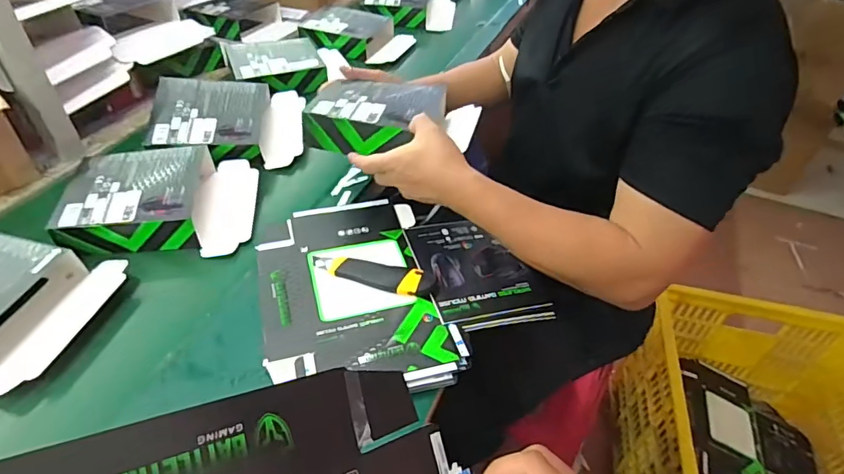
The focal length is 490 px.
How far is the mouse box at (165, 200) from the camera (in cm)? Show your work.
Edge pixels: (57, 203), (256, 209)
Real span ≈ 29.3 cm
Apparent span = √((256 - 57)² + (209 - 203)²) = 199 px
Depth = focal length × real span / apparent span = 490 × 29.3 / 199 = 72.1 cm
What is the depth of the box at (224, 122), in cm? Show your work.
Edge pixels: (152, 103), (302, 134)
Real span ≈ 27.1 cm
Apparent span = √((302 - 152)² + (134 - 103)²) = 153 px
Depth = focal length × real span / apparent span = 490 × 27.1 / 153 = 86.8 cm
